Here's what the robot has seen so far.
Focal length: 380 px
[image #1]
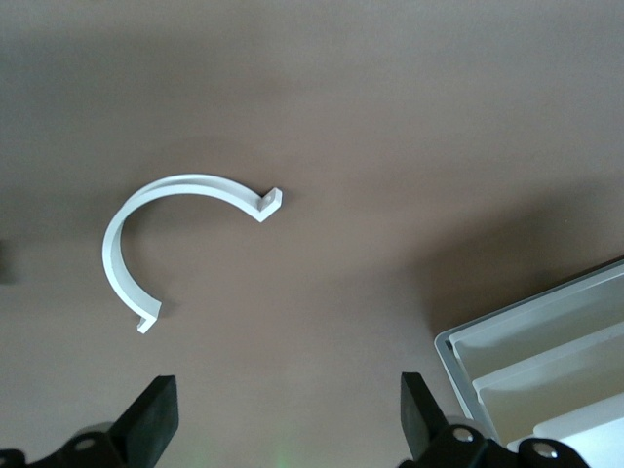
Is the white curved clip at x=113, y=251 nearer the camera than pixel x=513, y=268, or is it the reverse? the white curved clip at x=113, y=251
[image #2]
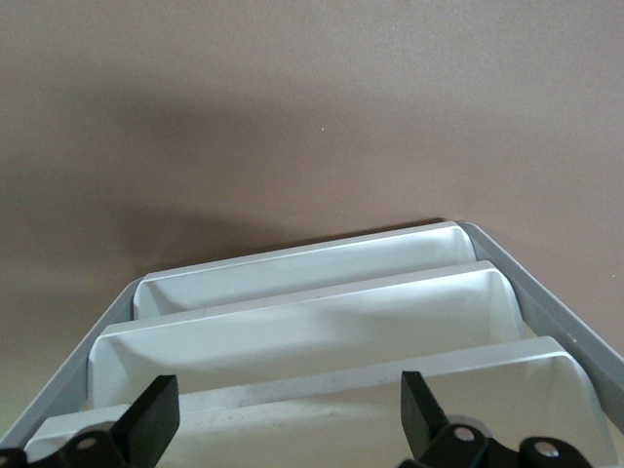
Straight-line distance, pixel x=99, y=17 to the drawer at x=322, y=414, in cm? 26.6 centimetres
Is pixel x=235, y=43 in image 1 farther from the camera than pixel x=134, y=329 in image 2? yes
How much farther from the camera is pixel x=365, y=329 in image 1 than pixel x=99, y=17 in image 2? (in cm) 20.6 centimetres
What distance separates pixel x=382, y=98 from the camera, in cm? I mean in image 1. 30.7 centimetres
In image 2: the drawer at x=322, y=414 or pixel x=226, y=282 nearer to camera the drawer at x=322, y=414
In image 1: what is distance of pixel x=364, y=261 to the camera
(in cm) 39.0 centimetres
